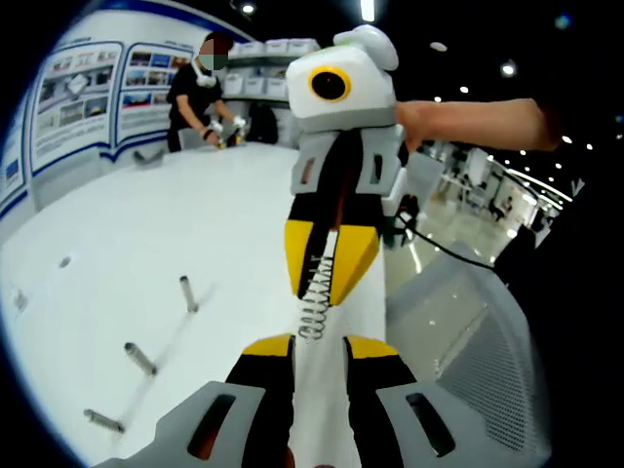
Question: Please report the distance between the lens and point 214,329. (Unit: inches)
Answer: approx. 8.7 inches

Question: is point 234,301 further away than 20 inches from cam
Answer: no

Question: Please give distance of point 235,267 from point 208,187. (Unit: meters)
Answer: approx. 0.397 meters

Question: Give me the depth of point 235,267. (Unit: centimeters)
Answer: approx. 32.4 centimeters

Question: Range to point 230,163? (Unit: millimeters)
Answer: approx. 882 millimeters

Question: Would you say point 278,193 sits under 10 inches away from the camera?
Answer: no

